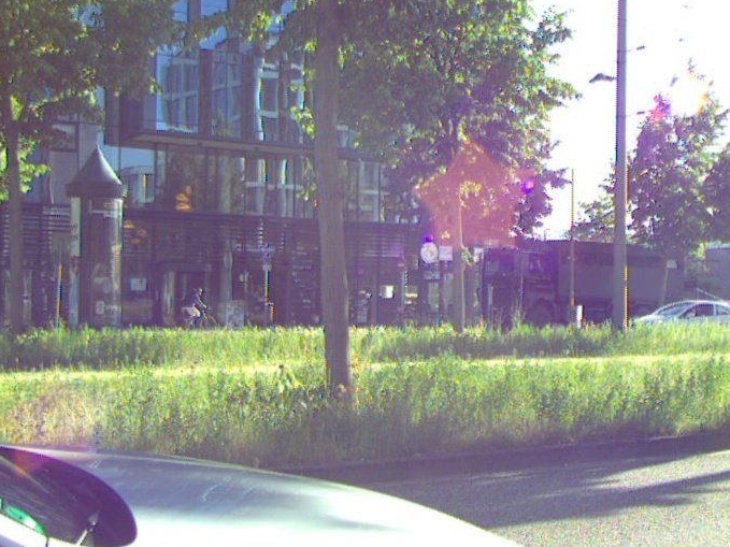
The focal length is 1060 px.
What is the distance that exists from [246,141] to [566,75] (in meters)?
27.4

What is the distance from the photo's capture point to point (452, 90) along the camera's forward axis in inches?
879

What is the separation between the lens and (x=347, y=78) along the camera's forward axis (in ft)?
80.9

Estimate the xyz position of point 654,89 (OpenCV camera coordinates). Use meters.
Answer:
(12.00, -7.35, 44.74)

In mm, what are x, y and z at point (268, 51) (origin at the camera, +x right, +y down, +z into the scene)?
(-798, -1741, 8599)

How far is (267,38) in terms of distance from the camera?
868 cm

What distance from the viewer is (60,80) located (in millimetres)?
18650

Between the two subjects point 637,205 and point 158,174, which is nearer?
point 637,205

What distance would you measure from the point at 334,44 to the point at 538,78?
1513 centimetres

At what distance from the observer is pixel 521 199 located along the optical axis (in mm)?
39518

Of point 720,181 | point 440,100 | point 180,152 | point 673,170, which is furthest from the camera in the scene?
point 180,152

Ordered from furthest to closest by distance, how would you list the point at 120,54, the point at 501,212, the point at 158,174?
1. the point at 158,174
2. the point at 501,212
3. the point at 120,54

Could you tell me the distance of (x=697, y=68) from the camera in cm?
4452

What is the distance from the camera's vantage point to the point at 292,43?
29.2 feet

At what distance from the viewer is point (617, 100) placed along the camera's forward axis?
27156mm

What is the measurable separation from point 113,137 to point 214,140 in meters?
4.80

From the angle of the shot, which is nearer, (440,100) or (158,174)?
(440,100)

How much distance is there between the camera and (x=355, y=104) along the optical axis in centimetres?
2157

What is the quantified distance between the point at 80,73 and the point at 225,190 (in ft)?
99.0

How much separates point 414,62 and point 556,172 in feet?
57.4

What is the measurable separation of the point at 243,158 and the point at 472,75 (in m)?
31.3

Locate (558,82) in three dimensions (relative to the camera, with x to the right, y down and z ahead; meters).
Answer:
(4.30, -4.11, 23.93)

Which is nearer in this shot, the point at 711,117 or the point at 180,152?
the point at 711,117
